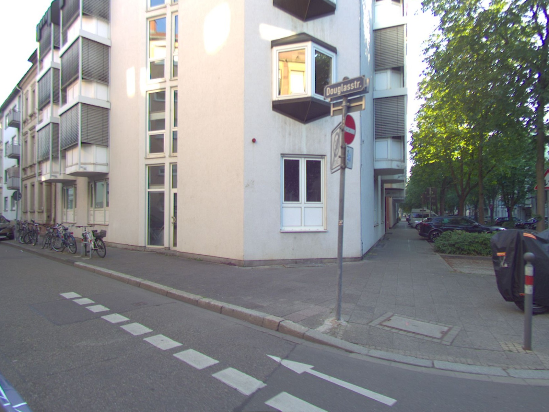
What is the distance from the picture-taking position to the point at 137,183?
44.3 ft

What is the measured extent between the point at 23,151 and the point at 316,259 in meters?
29.4

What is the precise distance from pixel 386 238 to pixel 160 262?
52.9 feet

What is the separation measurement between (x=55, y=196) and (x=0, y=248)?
4825 millimetres

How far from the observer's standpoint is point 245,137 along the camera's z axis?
9.22m

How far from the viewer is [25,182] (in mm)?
27295

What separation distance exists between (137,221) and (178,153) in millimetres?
3190

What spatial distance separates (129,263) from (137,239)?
3233 mm

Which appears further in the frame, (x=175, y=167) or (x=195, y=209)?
(x=175, y=167)

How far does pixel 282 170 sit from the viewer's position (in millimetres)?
9548

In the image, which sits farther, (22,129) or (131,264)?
(22,129)

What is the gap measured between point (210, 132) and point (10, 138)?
32.6m

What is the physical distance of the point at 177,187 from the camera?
529 inches

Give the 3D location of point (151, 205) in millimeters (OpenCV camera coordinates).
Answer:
(-5366, -27, 14811)

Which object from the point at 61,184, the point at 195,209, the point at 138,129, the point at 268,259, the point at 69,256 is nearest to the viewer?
the point at 268,259

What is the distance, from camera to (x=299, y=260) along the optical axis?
9504mm

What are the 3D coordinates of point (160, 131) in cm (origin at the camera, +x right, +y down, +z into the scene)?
(-499, -315, 1474)

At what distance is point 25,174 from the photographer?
2759cm

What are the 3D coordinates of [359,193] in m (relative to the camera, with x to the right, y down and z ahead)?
(2.46, -0.35, 9.97)

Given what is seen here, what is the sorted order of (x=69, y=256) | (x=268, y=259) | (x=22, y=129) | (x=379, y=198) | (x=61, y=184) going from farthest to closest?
(x=22, y=129)
(x=61, y=184)
(x=379, y=198)
(x=69, y=256)
(x=268, y=259)

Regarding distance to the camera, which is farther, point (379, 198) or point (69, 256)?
point (379, 198)

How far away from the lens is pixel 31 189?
85.0 feet

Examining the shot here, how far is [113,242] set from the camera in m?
14.9
